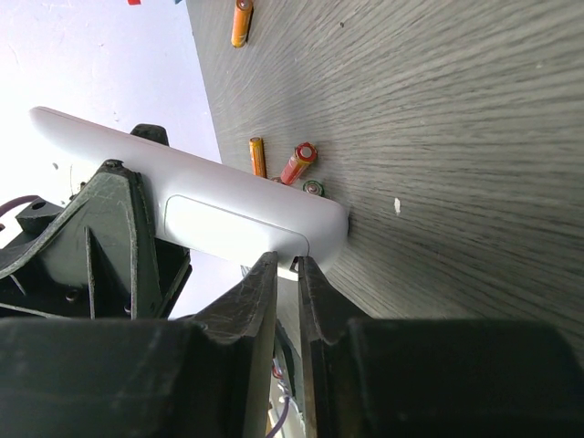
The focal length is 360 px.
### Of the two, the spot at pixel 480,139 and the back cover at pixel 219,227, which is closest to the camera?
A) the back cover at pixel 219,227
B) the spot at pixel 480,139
B

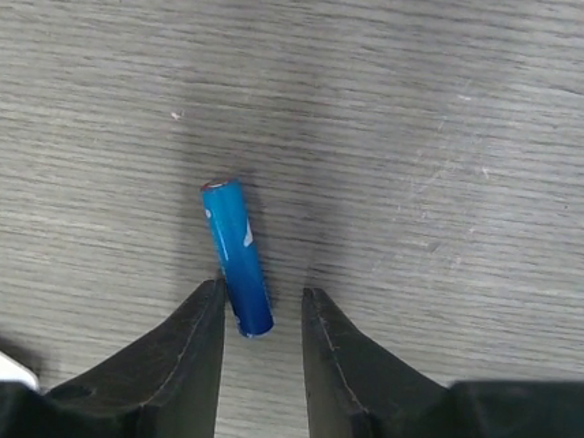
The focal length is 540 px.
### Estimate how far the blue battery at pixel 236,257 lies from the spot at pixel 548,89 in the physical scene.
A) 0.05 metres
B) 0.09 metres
B

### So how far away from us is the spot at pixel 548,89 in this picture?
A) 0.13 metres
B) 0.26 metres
A

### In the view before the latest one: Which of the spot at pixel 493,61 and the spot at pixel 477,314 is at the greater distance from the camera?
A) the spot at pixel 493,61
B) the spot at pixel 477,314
B

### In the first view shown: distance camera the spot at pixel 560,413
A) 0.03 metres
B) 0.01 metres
A

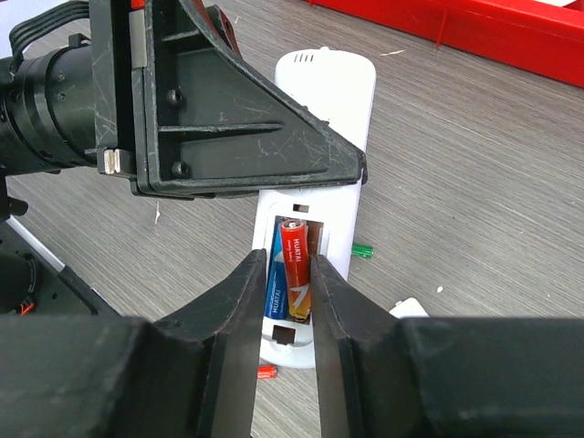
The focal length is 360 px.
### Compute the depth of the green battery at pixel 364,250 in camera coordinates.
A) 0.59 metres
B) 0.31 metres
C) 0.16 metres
B

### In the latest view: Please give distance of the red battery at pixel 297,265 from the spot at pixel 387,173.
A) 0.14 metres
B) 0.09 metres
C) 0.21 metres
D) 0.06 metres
C

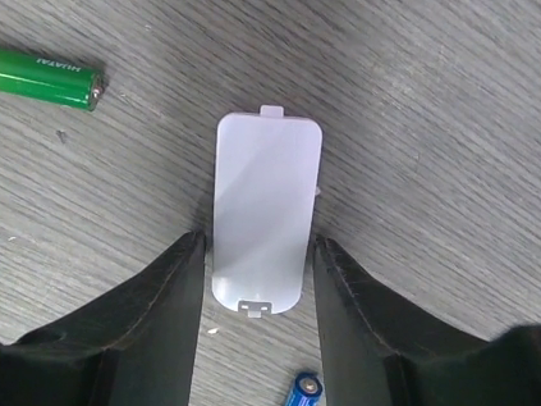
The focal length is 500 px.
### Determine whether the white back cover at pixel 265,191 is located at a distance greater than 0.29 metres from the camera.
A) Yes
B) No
B

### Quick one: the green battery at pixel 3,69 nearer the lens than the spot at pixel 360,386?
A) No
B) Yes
A

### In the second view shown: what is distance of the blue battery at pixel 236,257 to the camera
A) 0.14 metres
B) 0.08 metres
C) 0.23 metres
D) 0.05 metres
A

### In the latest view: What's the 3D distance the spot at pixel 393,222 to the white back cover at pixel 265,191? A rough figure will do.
0.04 metres

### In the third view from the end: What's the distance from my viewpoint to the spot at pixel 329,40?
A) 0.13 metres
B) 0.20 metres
A

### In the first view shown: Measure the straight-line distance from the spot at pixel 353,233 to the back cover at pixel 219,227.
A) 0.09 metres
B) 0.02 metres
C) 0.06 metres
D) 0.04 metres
C

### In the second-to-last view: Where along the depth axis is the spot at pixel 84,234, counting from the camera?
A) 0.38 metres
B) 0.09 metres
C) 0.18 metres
A

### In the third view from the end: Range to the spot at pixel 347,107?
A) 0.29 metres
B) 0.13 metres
B

